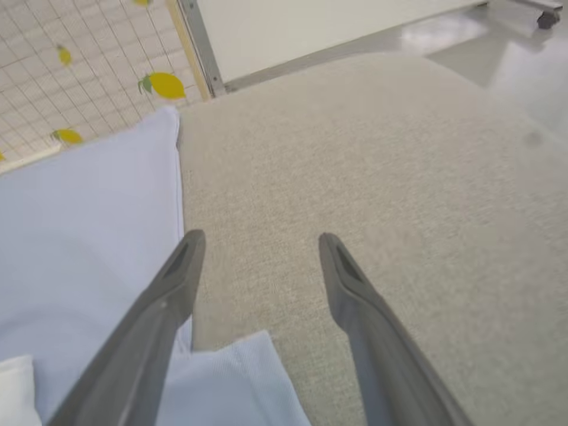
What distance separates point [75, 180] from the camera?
~11.9 in.

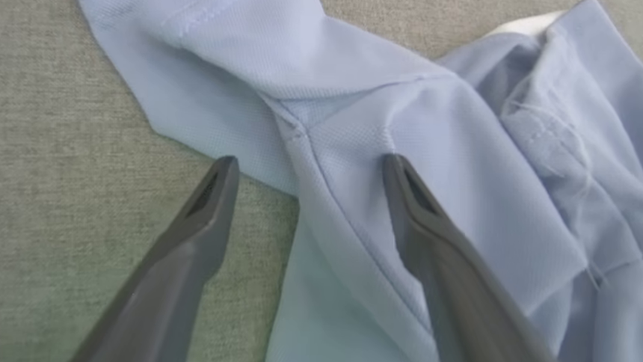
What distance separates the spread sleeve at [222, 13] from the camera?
~4.4 in.

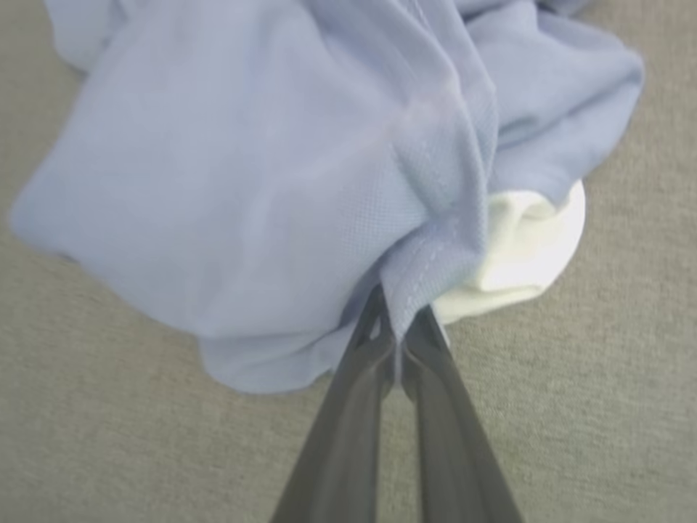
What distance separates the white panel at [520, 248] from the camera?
~4.8 in.

